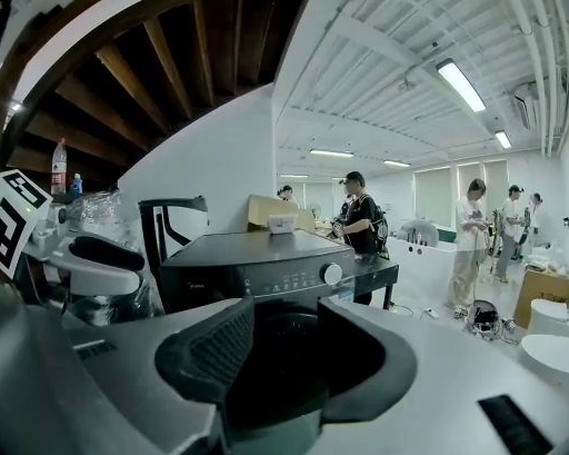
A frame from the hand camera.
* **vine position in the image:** Vine not visible.
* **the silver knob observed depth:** 0.5 m.
